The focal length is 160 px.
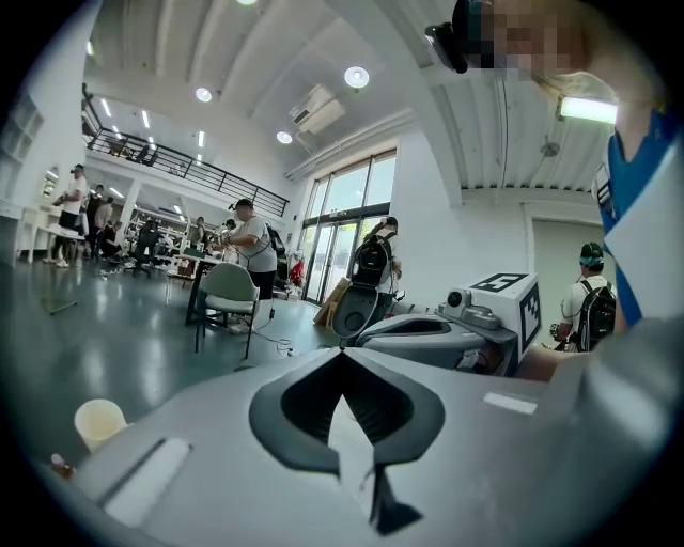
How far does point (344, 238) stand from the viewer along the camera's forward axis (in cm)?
430.9

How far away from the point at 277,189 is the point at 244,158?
1758 millimetres

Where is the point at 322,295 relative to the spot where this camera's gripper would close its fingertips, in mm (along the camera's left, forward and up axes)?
(529, 4321, -670)

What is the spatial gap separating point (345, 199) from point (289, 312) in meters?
3.491

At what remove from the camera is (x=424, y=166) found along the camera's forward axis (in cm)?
269.4

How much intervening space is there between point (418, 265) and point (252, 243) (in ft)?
8.020

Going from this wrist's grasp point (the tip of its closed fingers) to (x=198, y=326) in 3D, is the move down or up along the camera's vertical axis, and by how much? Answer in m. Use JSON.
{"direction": "down", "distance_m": 0.433}

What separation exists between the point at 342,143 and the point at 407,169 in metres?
2.450

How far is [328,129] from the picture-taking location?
174.54 inches

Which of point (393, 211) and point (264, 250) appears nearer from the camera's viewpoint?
point (264, 250)

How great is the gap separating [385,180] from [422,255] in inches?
94.28

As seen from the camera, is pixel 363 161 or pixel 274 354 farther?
pixel 363 161

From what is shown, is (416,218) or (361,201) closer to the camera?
(416,218)

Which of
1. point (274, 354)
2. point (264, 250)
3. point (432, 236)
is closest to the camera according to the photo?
point (274, 354)

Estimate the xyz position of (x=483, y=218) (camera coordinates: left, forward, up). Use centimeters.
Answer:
(-216.3, 192.3, 77.5)

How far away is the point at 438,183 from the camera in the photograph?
8.116 ft

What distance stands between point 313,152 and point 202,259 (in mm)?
5529

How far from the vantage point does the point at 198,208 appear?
4382mm

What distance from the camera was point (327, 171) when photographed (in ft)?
16.883

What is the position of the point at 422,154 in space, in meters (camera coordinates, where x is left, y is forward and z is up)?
(-1.704, 2.741, 2.406)

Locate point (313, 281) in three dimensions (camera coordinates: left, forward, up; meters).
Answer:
(0.824, 4.823, -0.365)

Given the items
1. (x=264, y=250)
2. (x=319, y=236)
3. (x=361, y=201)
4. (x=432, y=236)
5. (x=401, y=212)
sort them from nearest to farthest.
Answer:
(x=264, y=250), (x=432, y=236), (x=401, y=212), (x=361, y=201), (x=319, y=236)

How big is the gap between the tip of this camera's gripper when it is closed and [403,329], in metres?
0.066

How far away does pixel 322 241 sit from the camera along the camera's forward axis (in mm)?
4897

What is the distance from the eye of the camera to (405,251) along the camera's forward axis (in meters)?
2.736

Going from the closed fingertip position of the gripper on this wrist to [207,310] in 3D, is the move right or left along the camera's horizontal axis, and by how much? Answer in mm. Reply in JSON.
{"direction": "left", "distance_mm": 1910}

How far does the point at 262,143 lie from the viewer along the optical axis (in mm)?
4954
